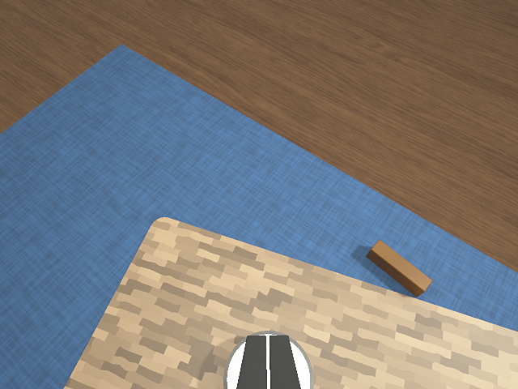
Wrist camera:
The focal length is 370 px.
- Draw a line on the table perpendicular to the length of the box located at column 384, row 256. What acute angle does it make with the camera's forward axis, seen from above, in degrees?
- 44 deg
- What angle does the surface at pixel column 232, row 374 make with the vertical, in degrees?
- 90 deg
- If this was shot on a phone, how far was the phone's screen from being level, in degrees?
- 29 deg
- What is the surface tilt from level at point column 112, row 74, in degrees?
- 0 deg
